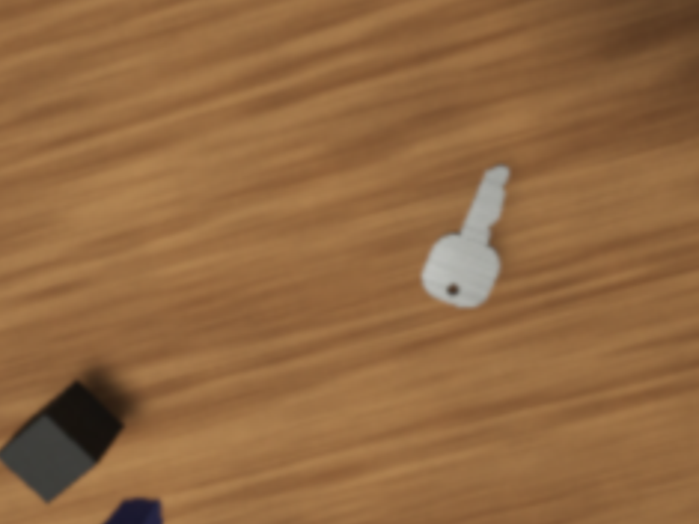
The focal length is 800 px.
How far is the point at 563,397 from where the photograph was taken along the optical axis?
9.28 inches

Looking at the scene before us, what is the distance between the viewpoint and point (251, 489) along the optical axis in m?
0.256

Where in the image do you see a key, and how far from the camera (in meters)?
[468, 248], 0.220 meters

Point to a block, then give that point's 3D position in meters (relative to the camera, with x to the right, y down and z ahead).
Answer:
[60, 442], at (-0.077, 0.048, 0.233)

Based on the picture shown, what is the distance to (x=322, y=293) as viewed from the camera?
232 millimetres

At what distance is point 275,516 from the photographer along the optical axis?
259mm

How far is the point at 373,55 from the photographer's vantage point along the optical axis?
0.683 feet
